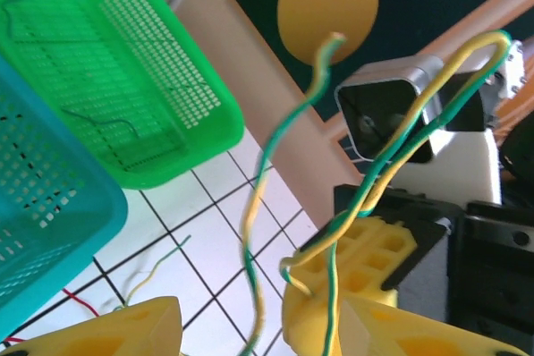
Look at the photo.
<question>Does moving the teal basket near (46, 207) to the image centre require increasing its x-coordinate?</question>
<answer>yes</answer>
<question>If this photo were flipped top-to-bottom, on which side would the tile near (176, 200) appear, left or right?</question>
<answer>left</answer>
